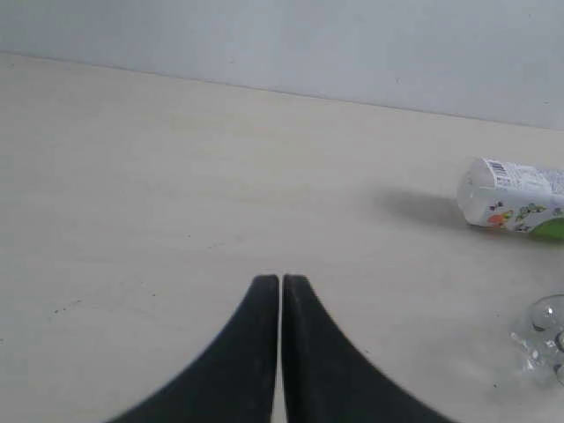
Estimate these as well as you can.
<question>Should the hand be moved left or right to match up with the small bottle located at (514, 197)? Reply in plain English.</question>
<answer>The side of the gripper that the small bottle located at (514, 197) is on is the right.</answer>
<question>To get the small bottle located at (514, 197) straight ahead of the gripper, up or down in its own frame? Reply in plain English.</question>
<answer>To aim directly at the small bottle located at (514, 197), the end effector must shift, in its own frame, down.</answer>
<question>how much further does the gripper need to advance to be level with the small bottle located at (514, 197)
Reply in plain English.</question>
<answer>In the pointing direction, the distance still to close between the jaws and the small bottle located at (514, 197) is 297 mm.</answer>
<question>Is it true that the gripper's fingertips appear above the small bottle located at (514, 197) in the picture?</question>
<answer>No.</answer>
